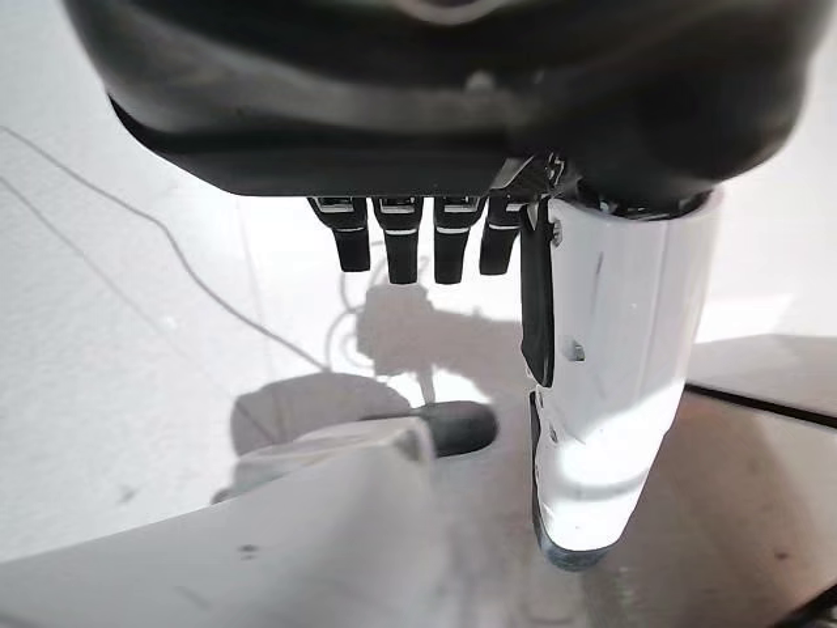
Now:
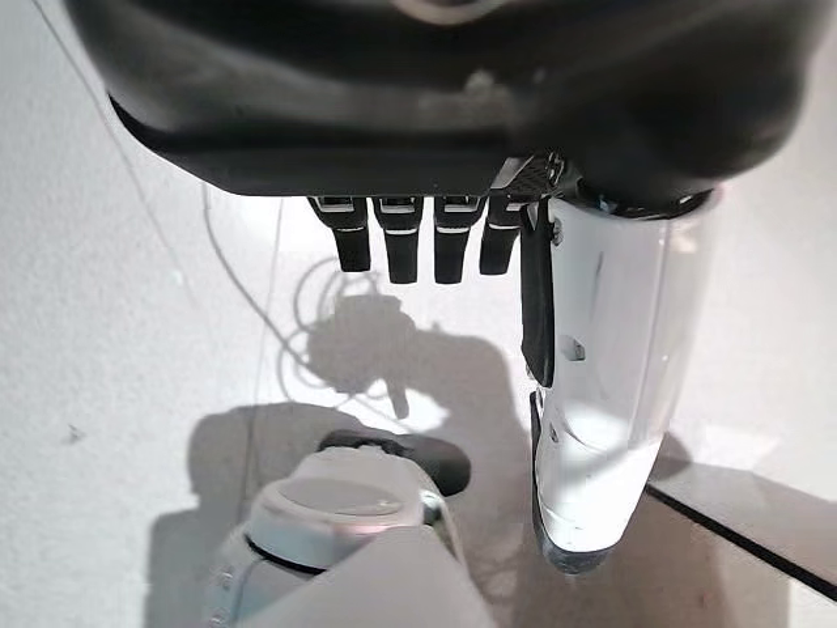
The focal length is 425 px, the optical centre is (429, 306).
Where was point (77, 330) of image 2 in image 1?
[103, 401]
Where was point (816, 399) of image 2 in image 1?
[824, 243]
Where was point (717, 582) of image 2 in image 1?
[769, 447]
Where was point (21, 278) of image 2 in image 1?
[37, 371]
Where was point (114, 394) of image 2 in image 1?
[156, 447]
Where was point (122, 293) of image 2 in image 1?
[130, 356]
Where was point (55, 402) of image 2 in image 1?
[107, 470]
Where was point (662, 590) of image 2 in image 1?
[717, 470]
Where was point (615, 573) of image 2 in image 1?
[667, 467]
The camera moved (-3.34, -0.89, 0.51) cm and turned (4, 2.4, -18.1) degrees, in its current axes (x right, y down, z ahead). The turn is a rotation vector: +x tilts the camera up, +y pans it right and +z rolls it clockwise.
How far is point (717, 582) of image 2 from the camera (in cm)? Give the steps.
In image 1: (769, 447)
Lens distortion: small
Corrected for the turn = (769, 447) rotated by (-4, -2.4, 18.1) degrees = (687, 573)
Parallax in x = 687 − 717 = -30 px
Pixels from centre = 687 − 429 = 258 px
Depth = (focal length × move right − pixels from centre × move ahead) / parallax = (425 × (-3.34) − 258 × 0.51) / (-30) = (-1419.5 − 131.58) / (-30) = -1551.08 / (-30) = 51.7 cm
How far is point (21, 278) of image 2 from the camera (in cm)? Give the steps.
In image 1: (37, 371)
Lens distortion: small
Corrected for the turn = (37, 371) rotated by (-4, -2.4, 18.1) degrees = (-4, 270)
Parallax in x = -4 − 21 = -25 px
Pixels from centre = -4 − 429 = -433 px
Depth = (focal length × move right − pixels from centre × move ahead) / parallax = (425 × (-3.34) − (-433) × 0.51) / (-25) = (-1419.5 − (-220.83)) / (-25) = -1198.67 / (-25) = 47.9 cm
